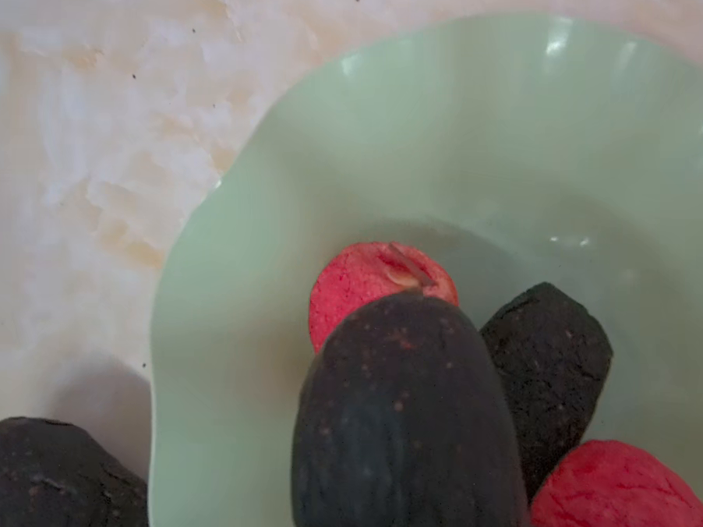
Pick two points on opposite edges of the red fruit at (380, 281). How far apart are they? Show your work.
True size ≈ 4.6 cm
Edges: (309, 306), (436, 263)
Apparent size = √((436 - 309)² + (306 - 263)²) = 134 px
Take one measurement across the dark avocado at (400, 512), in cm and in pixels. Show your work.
True size ≈ 4.0 cm
Edges: (294, 512), (526, 512)
Apparent size = 526 - 294 = 232 px
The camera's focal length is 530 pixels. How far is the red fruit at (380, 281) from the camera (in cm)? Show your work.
Depth = focal length × true size / apparent size = 530 × 4.6 / 134 = 18.2 cm
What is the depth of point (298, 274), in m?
0.192
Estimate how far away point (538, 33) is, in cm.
17.8
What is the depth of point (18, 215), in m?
0.228
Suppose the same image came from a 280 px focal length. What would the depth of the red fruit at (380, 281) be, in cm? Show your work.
Depth = focal length × true size / apparent size = 280 × 4.6 / 134 = 9.6 cm
